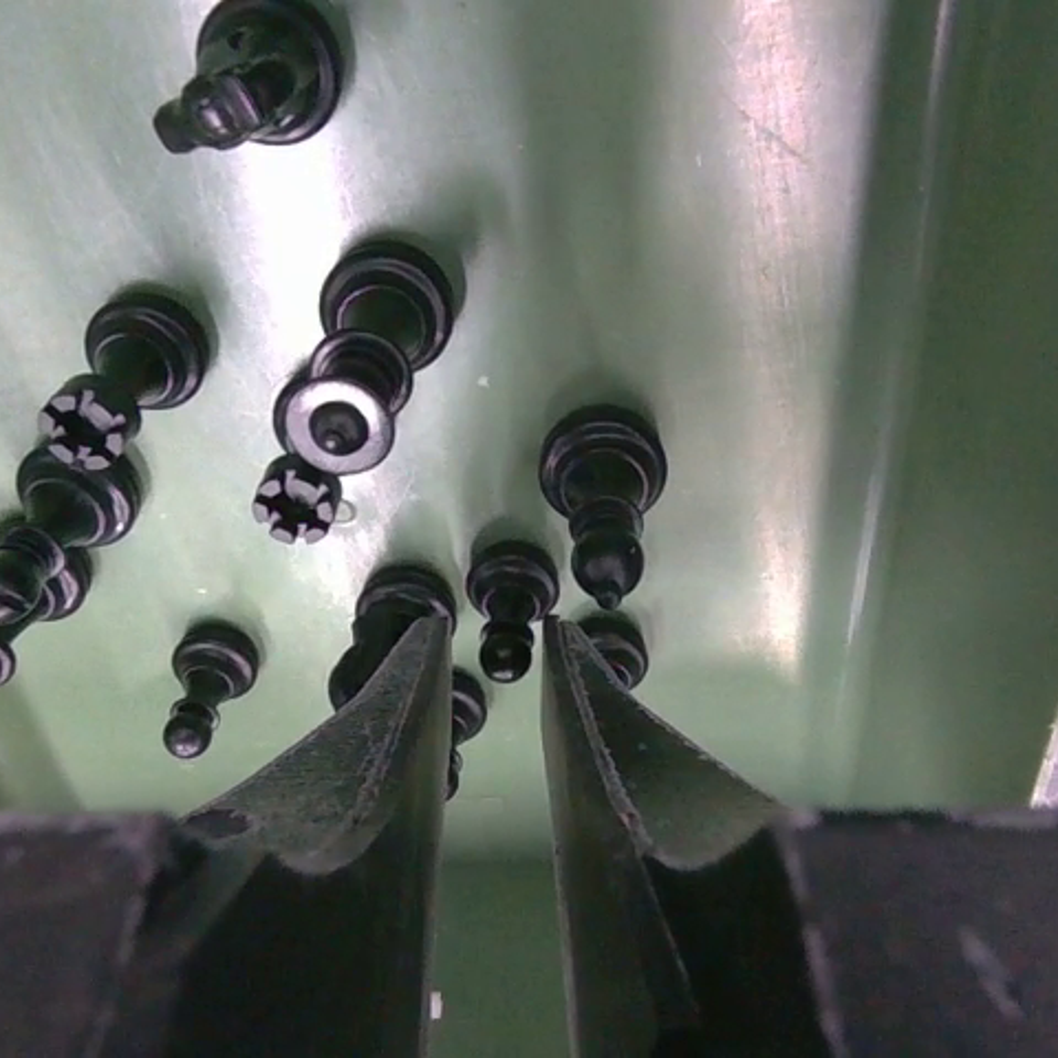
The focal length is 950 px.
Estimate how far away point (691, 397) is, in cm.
14.3
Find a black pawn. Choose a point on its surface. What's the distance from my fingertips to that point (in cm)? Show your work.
Where the fingertips would meet: at (494, 643), depth ≈ 14.9 cm
Black pawn: at (217, 655), depth ≈ 17.1 cm
Ahead = object depth − fingertip depth = 17.1 − 14.9 = 2.2 cm
Right of the fingertips ≈ -5.0 cm
Down from the fingertips ≈ 0.5 cm
Distance = √(ahead² + right² + down²) = √(2.2² + (-5.0)² + 0.5²) = 5.5 cm
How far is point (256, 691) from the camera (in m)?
0.185
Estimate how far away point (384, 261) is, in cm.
12.8
